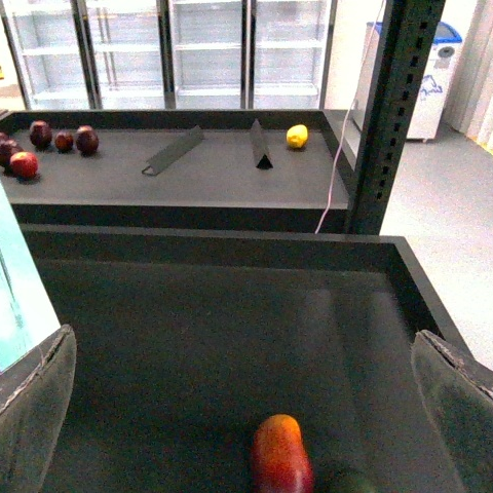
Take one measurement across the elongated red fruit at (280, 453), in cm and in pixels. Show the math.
Actual span ~ 6.4 cm
Endpoints: (251, 453), (307, 453)
Span in the image = 307 - 251 = 56 px
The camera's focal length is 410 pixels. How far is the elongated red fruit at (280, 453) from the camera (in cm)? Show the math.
Depth = focal length * actual span / span in the image = 410 * 6.4 / 56 = 46.9 cm
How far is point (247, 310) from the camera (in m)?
0.706
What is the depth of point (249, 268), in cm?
80.1
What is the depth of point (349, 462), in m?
0.468
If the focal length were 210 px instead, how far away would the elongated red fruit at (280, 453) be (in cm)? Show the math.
Depth = focal length * actual span / span in the image = 210 * 6.4 / 56 = 24.0 cm
